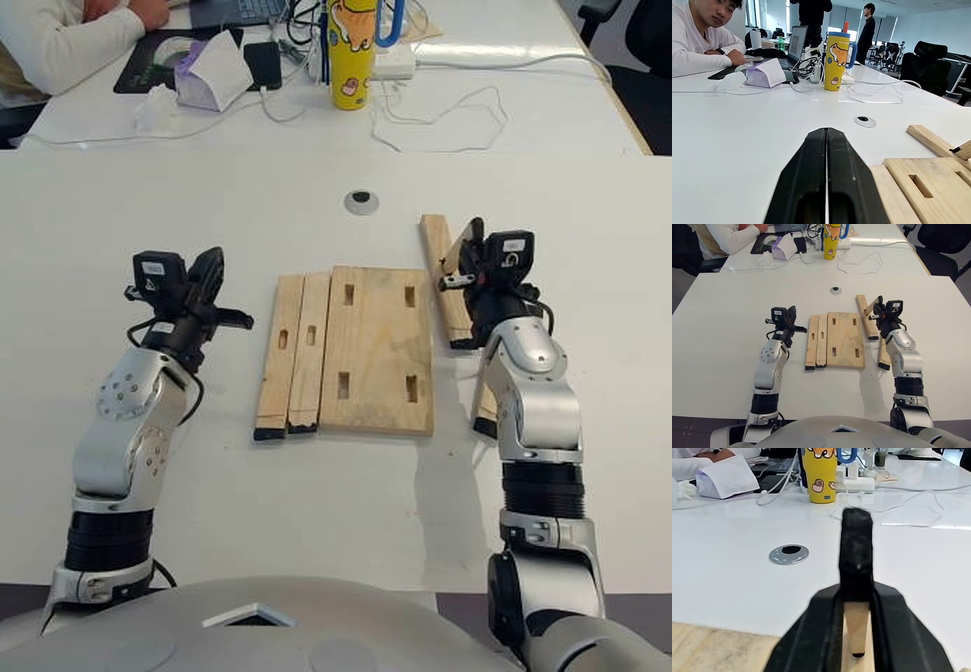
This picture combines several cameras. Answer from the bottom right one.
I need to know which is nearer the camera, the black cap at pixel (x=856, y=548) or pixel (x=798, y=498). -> The black cap at pixel (x=856, y=548) is closer to the camera.
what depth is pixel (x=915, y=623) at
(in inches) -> The camera is 2.5 inches from pixel (x=915, y=623).
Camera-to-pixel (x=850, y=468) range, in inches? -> Roughly 24.6 inches.
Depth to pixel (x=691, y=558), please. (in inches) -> It's roughly 13.1 inches from the lens.
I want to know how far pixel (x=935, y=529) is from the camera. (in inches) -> Looks like 14.8 inches.
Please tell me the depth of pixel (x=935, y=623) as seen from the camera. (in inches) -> Maybe 7.4 inches.
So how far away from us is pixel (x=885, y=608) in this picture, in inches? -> 2.8 inches or so.
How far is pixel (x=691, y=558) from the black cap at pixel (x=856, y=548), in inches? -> Looks like 12.8 inches.
